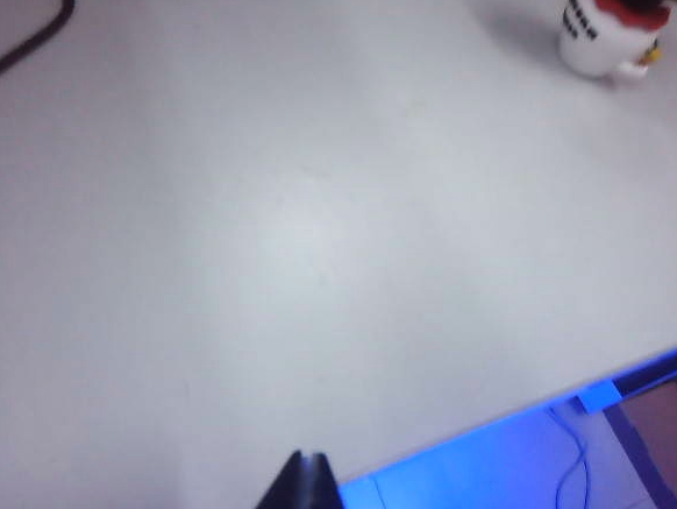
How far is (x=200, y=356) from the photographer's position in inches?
6.64

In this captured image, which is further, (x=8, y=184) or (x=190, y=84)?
(x=190, y=84)

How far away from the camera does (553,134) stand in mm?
274

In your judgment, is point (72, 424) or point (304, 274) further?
point (304, 274)

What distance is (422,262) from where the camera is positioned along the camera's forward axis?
8.21 inches

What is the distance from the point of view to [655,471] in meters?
1.004

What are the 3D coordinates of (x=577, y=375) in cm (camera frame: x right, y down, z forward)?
(9.0, 4.6, 19.7)

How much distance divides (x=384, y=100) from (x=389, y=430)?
0.158 m

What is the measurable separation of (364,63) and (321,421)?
0.599ft

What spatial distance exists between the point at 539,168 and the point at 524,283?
0.072 m

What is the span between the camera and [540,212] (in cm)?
24.0

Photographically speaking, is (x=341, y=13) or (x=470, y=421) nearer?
(x=470, y=421)

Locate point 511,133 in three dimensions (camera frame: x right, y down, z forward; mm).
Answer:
(88, -62, 266)

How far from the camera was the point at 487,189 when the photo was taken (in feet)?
0.788

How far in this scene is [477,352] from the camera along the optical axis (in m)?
0.192

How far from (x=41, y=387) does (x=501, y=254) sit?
0.561 feet

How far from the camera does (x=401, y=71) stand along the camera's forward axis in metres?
0.272
